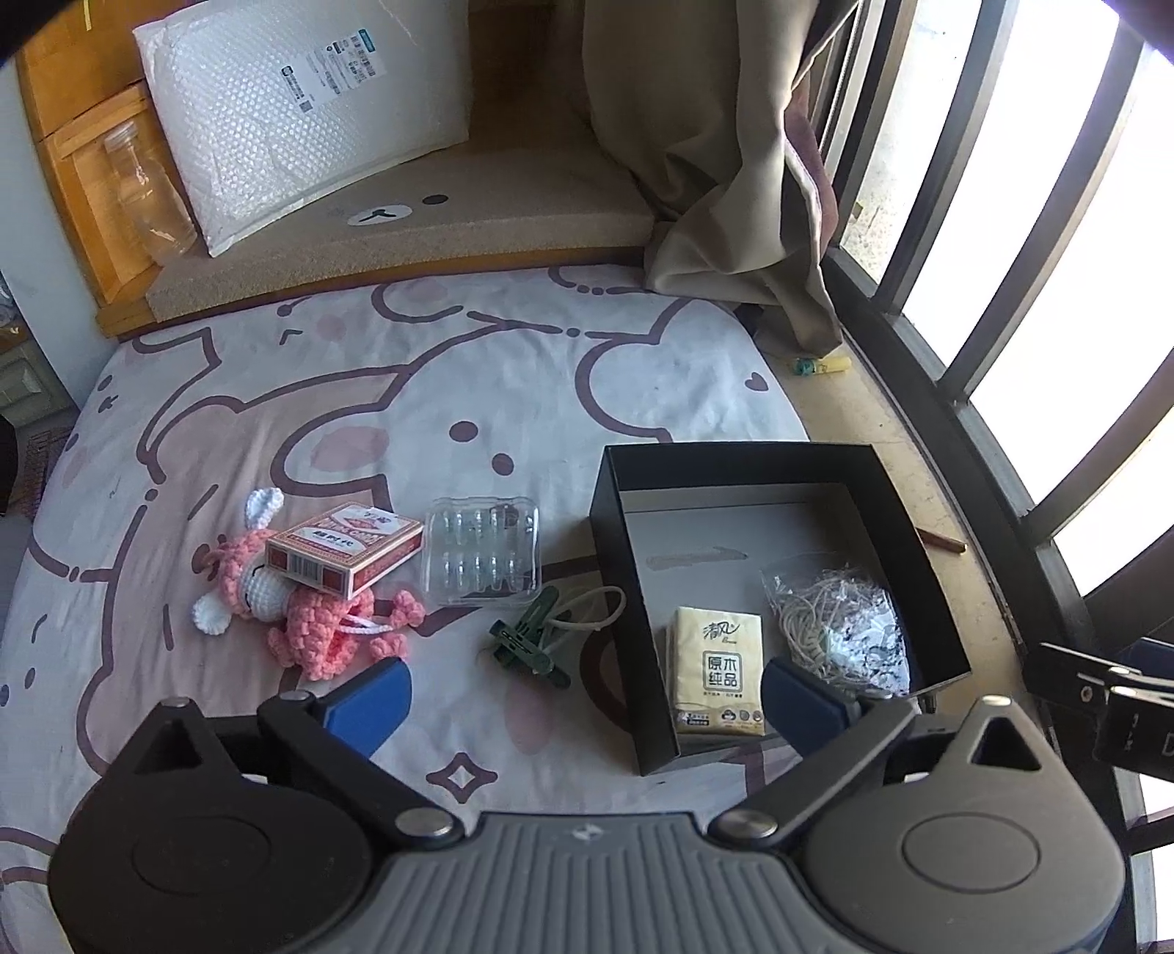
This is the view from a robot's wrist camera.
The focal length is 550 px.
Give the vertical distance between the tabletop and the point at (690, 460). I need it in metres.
0.050 m

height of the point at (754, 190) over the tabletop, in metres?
0.139 m

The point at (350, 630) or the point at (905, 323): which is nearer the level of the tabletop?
the point at (350, 630)

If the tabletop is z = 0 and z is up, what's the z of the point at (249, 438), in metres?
0.000 m

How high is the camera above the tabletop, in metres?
0.300 m

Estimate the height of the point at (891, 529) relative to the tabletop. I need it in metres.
0.042 m

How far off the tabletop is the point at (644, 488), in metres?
0.027 m

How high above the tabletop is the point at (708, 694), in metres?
0.027 m

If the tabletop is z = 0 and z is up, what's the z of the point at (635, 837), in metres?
0.232 m

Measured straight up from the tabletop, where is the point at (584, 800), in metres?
0.000 m

